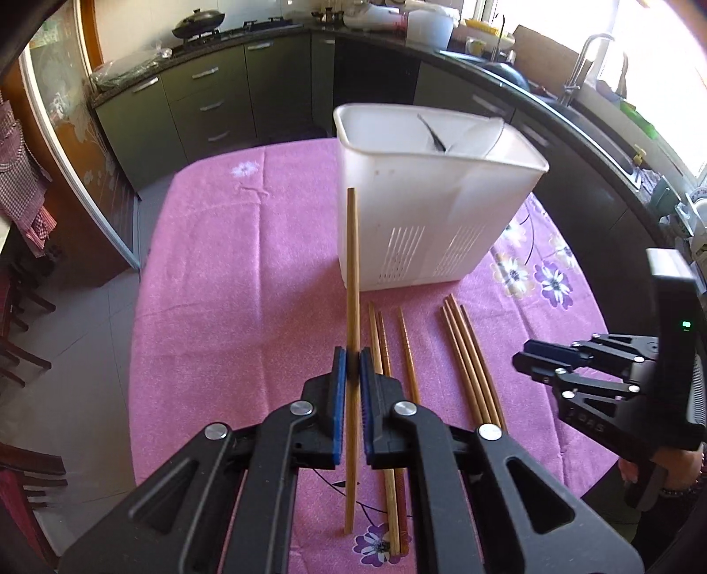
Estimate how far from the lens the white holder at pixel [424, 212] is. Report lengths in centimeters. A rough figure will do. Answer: 17 cm.
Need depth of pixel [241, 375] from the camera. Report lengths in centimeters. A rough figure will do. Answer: 21 cm.
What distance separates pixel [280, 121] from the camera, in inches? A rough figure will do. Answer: Maybe 59 in.
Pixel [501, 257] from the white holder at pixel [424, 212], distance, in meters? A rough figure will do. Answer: ~0.19 m
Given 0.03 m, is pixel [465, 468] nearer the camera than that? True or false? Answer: false
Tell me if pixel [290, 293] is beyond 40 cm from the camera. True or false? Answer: false
